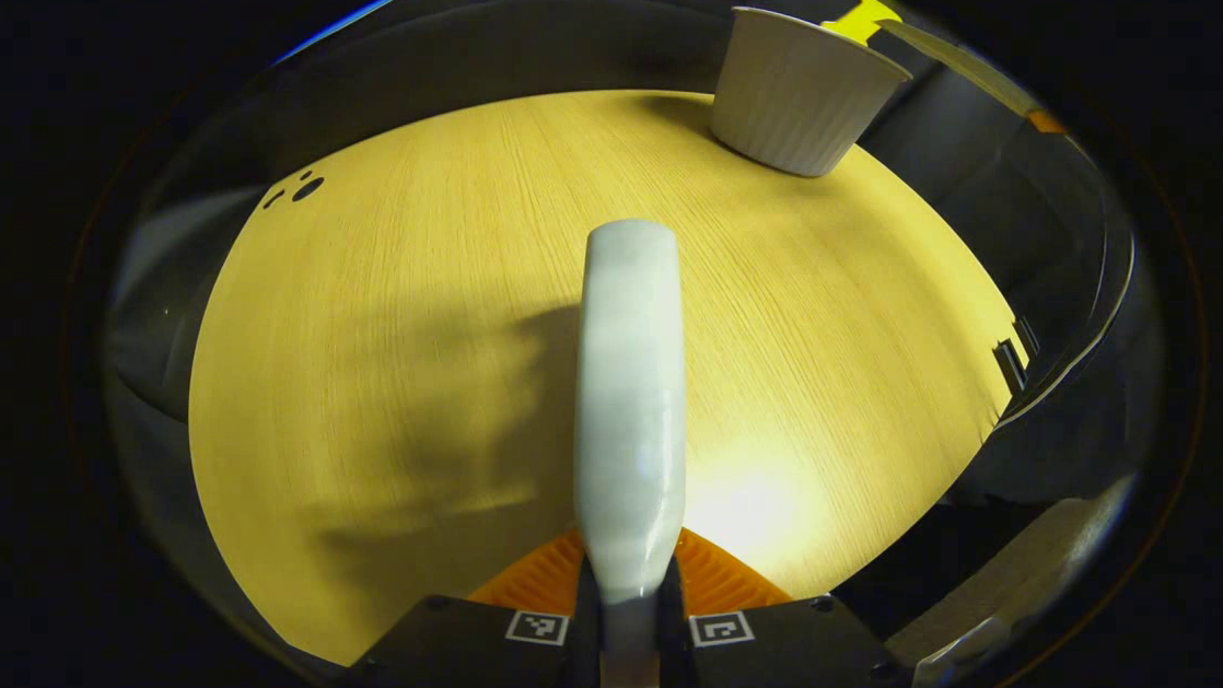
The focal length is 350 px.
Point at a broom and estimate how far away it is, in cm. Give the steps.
Position in the image: (631, 406)
Edge pixels: (574, 487), (685, 487)
Size in pixels = 685 − 574 = 111 px
Actual size ≈ 3.1 cm
Distance = focal length × actual size / size in pixels = 350 × 3.1 / 111 = 9.8 cm
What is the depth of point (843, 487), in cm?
18.0
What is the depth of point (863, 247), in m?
0.255
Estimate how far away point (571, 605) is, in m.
0.074
